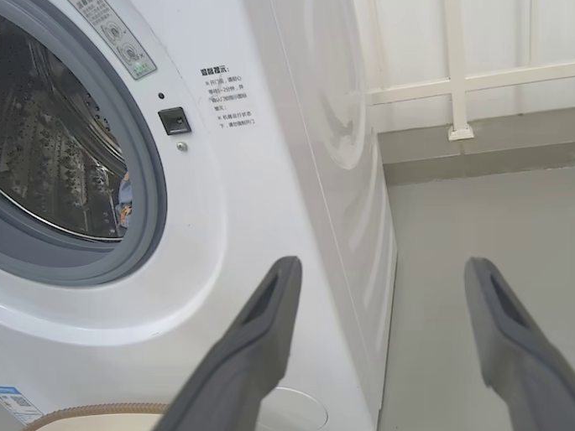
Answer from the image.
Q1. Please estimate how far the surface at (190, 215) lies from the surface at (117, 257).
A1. 4.3 inches

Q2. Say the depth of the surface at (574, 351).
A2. 20.6 inches

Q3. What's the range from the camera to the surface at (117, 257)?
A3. 18.5 inches

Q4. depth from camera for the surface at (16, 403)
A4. 26.5 inches

